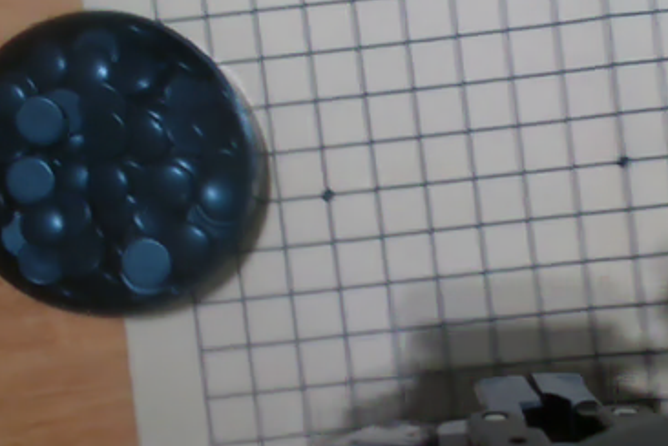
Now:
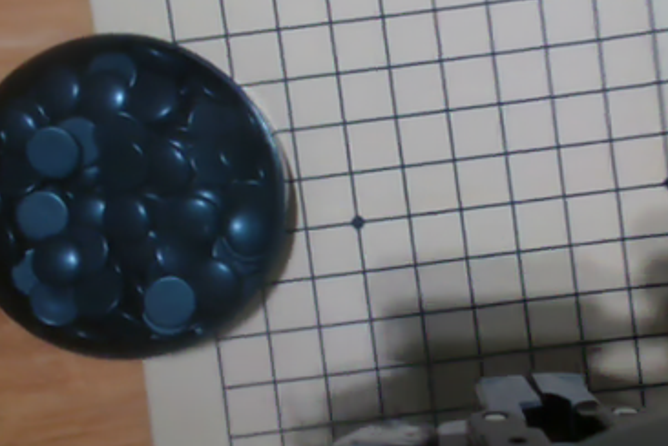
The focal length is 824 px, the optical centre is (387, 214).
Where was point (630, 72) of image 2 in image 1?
[585, 55]
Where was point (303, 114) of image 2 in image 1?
[277, 91]
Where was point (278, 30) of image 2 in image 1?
[254, 11]
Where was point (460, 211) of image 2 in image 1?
[425, 186]
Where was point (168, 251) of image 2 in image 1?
[146, 215]
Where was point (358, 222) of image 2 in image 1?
[328, 194]
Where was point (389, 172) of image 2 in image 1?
[358, 148]
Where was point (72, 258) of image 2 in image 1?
[56, 221]
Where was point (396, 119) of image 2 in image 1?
[365, 98]
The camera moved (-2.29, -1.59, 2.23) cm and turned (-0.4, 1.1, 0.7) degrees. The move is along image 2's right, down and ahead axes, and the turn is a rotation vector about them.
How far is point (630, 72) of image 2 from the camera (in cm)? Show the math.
Same point in image 1: (585, 55)
Lens distortion: small
Corrected for the turn = (585, 55) rotated by (0.4, -1.1, -0.7) degrees = (567, 47)
Disparity in x = 567 - 630 = -63 px
Pixels from centre = 567 - 387 = 180 px
Depth = (focal length × move right - pixels from centre × move ahead) / disparity = (824 × (-2.29) - 180 × 2.23) / (-63) = (-1886.96 - 401.4) / (-63) = -2288.36 / (-63) = 36.3 cm
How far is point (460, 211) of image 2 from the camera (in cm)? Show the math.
Same point in image 1: (425, 186)
Lens distortion: small
Corrected for the turn = (425, 186) rotated by (0.4, -1.1, -0.7) degrees = (409, 180)
Disparity in x = 409 - 460 = -51 px
Pixels from centre = 409 - 387 = 22 px
Depth = (focal length × move right - pixels from centre × move ahead) / disparity = (824 × (-2.29) - 22 × 2.23) / (-51) = (-1886.96 - 49.06) / (-51) = -1936.02 / (-51) = 38.0 cm
